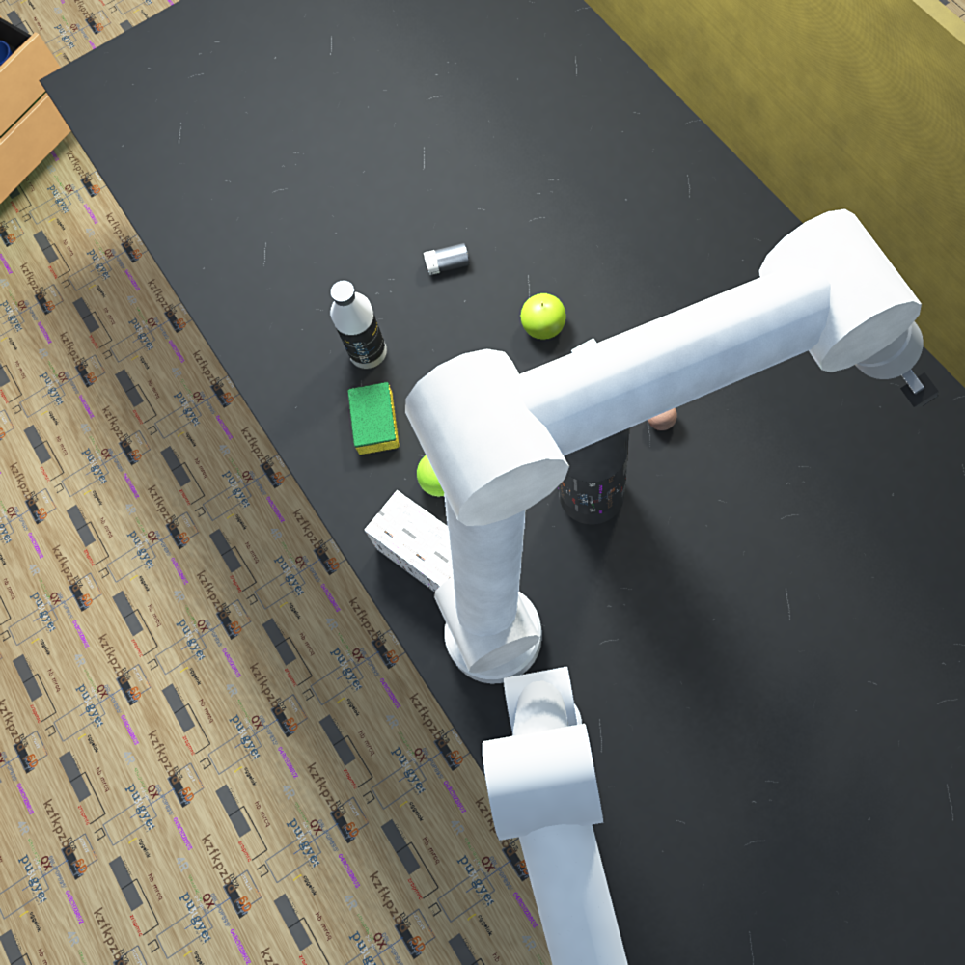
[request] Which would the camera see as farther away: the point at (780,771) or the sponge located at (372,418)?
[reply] the sponge located at (372,418)
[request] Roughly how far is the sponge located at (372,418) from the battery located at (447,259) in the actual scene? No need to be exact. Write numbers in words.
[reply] one foot
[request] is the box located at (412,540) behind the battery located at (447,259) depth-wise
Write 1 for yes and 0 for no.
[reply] 0
